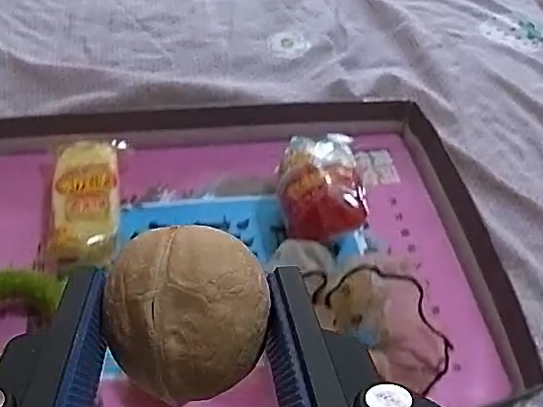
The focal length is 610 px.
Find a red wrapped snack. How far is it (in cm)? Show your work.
Location: (320, 186)
Edges: (277, 196), (363, 183)
Apparent span = sqrt((363 - 277)**2 + (196 - 183)**2) = 87 px
Physical span ~ 4.9 cm
Distance = focal length * physical span / apparent span = 610 * 4.9 / 87 = 34.4 cm
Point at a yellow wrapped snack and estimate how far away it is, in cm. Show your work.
Location: (86, 206)
Edges: (48, 201), (120, 208)
Apparent span = sqrt((120 - 48)**2 + (208 - 201)**2) = 72 px
Physical span ~ 4.3 cm
Distance = focal length * physical span / apparent span = 610 * 4.3 / 72 = 36.4 cm
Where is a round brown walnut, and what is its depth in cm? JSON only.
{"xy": [187, 314], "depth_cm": 10.4}
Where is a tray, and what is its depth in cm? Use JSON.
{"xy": [483, 240], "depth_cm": 32.9}
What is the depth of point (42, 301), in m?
0.305
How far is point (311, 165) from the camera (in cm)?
33.9
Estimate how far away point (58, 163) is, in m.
0.367
